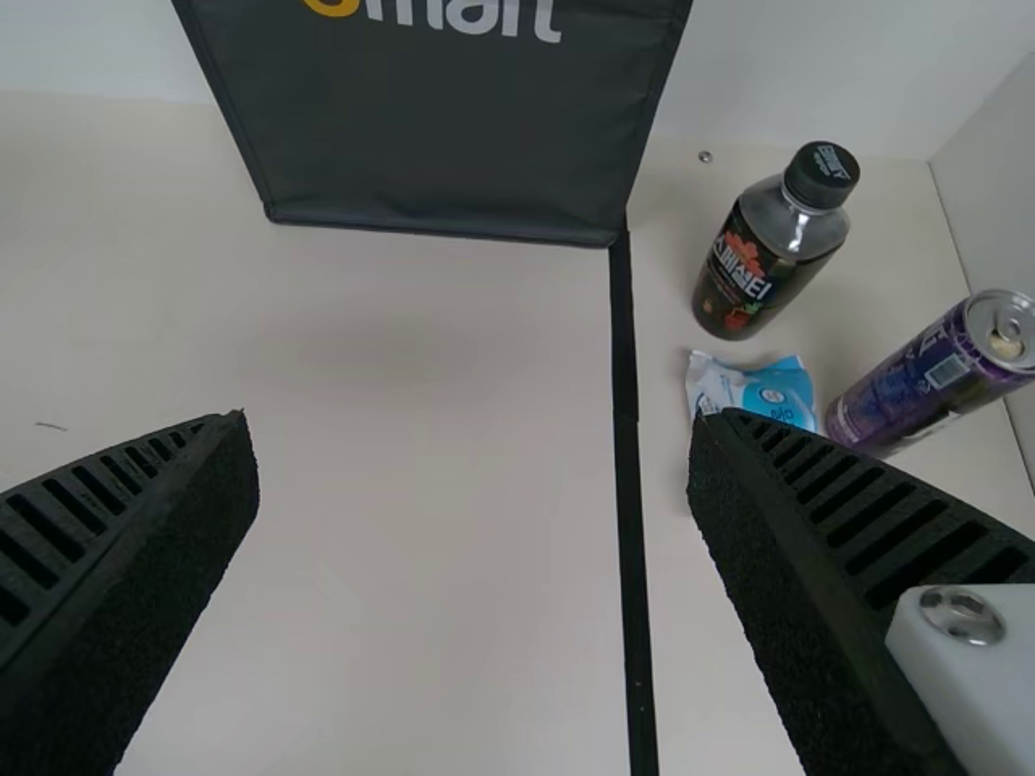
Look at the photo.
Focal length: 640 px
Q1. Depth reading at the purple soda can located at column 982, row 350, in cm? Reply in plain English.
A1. The z-distance from the camera to the purple soda can located at column 982, row 350 is 35.0 centimetres.

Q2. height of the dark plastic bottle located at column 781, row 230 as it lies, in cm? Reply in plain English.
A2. In this pose, the height of the dark plastic bottle located at column 781, row 230 is 16.0 centimetres.

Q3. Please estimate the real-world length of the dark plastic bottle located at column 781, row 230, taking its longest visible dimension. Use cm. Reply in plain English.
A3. The estimated length of the dark plastic bottle located at column 781, row 230 is 16.1 centimetres.

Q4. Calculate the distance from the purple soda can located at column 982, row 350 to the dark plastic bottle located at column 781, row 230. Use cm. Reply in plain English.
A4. The direct distance between the purple soda can located at column 982, row 350 and the dark plastic bottle located at column 781, row 230 works out to 13.1 centimetres.

